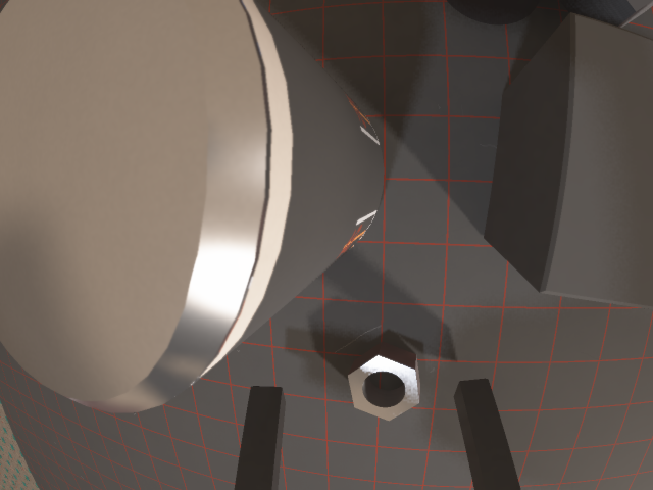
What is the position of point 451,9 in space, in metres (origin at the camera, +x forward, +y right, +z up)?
(0.119, 0.046, 0.089)

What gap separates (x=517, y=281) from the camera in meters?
0.13

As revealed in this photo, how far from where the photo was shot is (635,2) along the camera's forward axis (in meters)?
0.07

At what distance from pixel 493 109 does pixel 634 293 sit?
8.9cm

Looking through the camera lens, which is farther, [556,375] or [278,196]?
[556,375]

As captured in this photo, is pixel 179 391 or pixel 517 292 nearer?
pixel 179 391

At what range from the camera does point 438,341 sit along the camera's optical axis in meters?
0.14

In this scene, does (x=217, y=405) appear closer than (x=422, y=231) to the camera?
No

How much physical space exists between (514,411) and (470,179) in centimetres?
9.9

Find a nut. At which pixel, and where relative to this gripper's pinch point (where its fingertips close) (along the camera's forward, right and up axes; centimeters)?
(379, 396), offset (1.3, 0.5, -0.7)

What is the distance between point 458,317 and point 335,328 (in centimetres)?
4.9

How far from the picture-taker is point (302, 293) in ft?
0.50

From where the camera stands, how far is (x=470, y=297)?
0.441 ft

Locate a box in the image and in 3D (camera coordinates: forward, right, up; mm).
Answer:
(639, 178), at (52, 57, 12)

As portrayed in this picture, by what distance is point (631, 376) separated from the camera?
120mm

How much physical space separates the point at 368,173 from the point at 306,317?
0.252 ft

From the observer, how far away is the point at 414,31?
0.12 meters

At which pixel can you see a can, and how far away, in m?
(150, 187), 0.034 m

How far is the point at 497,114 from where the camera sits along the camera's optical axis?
0.12m

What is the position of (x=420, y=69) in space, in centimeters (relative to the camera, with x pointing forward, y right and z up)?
(12.6, 3.4, 6.4)
